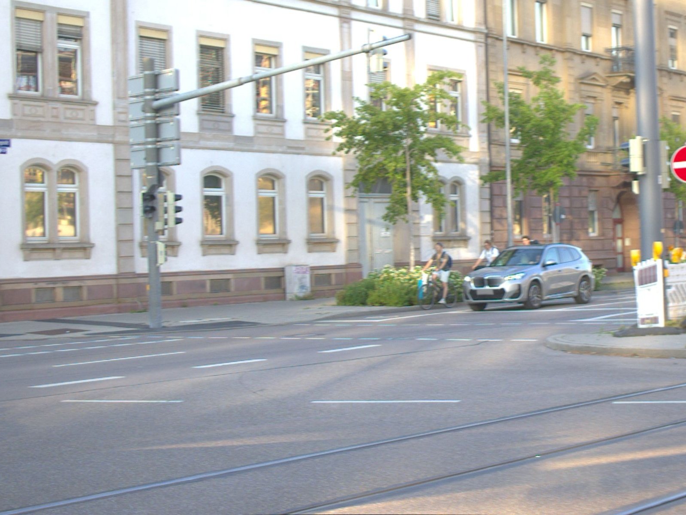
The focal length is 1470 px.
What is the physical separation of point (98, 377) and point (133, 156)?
65.5ft

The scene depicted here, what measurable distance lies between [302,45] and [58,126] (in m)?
10.5

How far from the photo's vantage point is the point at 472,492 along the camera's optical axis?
8.93 metres

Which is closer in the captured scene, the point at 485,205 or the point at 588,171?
the point at 588,171

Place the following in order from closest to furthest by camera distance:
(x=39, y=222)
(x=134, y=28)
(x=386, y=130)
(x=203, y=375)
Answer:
(x=203, y=375) < (x=39, y=222) < (x=134, y=28) < (x=386, y=130)

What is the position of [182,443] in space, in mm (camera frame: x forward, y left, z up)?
(11746, 1281, -1471)

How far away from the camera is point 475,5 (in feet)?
173

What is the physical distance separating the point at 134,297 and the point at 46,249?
10.4 feet

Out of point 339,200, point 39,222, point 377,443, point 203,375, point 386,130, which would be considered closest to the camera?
point 377,443

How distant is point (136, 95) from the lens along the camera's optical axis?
38.8 meters

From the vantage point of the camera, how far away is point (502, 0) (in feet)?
177

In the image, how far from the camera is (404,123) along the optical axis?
136 ft

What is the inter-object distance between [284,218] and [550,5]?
58.9 feet

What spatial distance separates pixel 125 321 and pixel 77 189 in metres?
4.08

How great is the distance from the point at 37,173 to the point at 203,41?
7.34 meters

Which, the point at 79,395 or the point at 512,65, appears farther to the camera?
the point at 512,65

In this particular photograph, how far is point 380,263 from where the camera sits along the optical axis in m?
48.6

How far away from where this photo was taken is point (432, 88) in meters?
42.8

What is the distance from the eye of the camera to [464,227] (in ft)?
170

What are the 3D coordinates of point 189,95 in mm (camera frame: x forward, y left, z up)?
(33709, 3528, 3699)

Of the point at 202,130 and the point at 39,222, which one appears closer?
the point at 39,222

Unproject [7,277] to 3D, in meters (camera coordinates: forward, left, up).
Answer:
(35.30, 8.05, -0.49)

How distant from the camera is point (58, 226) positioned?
36995mm
